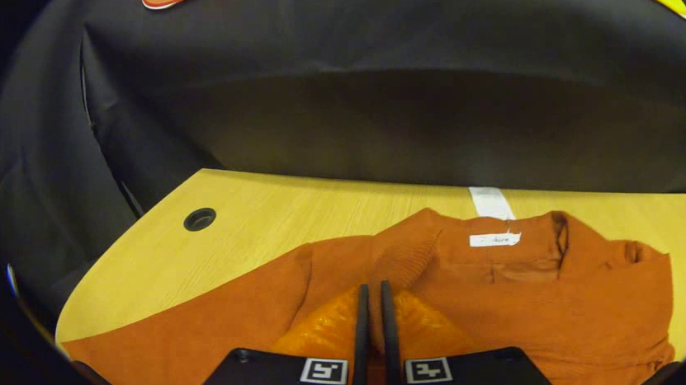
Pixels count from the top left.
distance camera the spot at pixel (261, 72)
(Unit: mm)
~257 mm

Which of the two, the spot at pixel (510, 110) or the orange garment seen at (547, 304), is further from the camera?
The spot at pixel (510, 110)

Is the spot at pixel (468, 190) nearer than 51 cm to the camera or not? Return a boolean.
True

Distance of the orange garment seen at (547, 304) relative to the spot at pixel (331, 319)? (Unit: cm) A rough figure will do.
~19 cm

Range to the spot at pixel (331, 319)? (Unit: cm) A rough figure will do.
~11 cm

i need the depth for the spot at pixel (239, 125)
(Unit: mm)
~335 mm

